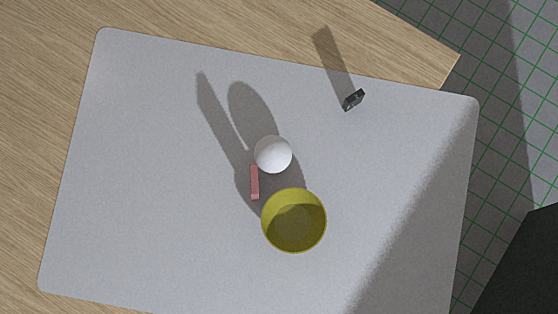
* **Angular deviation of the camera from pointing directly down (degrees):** 10 deg
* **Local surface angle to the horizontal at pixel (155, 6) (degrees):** 0 deg
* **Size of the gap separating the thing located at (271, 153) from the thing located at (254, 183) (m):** 0.004 m
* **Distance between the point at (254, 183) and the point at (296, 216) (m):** 0.103 m
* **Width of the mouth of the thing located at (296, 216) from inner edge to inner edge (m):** 0.092 m
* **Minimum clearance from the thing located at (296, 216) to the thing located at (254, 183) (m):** 0.012 m
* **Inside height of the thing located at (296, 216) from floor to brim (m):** 0.033 m
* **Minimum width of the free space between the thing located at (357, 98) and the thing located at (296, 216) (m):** 0.139 m
